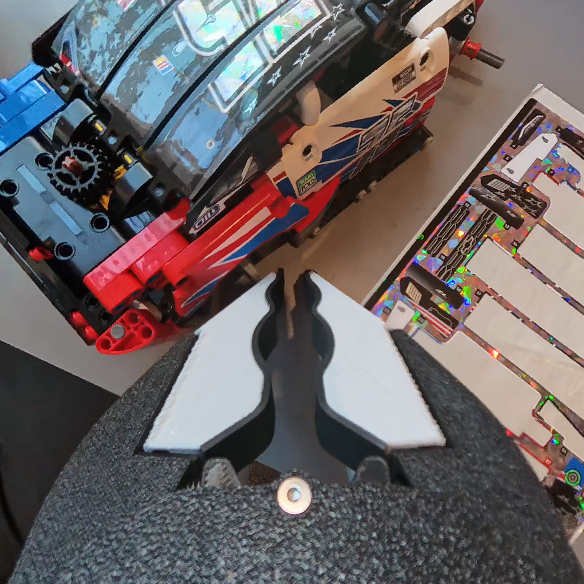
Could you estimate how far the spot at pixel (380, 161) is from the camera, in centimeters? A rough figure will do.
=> About 16 centimeters from the camera.
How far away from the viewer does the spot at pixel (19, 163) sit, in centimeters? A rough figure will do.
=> The camera is 12 centimeters from the spot at pixel (19, 163).
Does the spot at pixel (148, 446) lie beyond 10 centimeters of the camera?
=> No.
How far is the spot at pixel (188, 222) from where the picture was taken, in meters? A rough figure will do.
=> The depth is 0.11 meters.
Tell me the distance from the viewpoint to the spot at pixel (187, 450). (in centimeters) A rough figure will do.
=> It's roughly 6 centimeters from the lens.
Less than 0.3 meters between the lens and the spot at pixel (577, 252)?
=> Yes.
